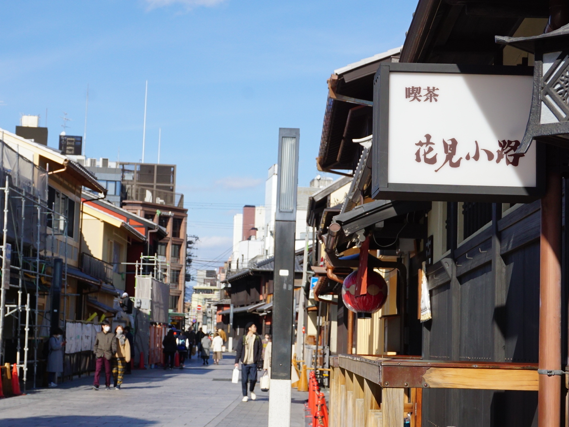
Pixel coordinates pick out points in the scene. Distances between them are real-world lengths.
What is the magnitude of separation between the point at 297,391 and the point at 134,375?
9041mm

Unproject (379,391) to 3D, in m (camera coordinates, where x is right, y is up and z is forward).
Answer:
(0.77, -1.44, 6.36)

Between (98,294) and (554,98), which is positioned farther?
(98,294)

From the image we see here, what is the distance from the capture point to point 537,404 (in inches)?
193

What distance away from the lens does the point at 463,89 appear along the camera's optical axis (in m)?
4.71

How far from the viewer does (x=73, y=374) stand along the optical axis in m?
28.4

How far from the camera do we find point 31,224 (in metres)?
24.4

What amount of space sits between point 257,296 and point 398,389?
64.4m

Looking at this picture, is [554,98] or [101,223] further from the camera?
[101,223]

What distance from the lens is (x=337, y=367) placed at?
8.84 metres

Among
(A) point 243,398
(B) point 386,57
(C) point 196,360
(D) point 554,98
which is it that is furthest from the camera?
(C) point 196,360

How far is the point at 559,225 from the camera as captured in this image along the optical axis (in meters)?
4.47

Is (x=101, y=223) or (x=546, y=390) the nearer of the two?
(x=546, y=390)

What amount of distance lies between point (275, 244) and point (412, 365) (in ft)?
9.92

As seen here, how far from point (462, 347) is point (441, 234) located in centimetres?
200

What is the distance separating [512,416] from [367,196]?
6820 millimetres

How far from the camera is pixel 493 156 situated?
4.66 m

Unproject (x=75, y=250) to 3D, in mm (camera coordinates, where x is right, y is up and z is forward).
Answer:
(-8648, -1511, 32149)

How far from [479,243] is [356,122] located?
8.27 metres

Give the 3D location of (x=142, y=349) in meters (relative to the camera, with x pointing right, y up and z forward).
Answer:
(-7.13, -6.83, 39.08)

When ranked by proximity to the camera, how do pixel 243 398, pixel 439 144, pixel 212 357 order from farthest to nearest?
pixel 212 357, pixel 243 398, pixel 439 144

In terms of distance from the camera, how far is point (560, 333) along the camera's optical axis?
14.6 ft

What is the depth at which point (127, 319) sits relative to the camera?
1506 inches
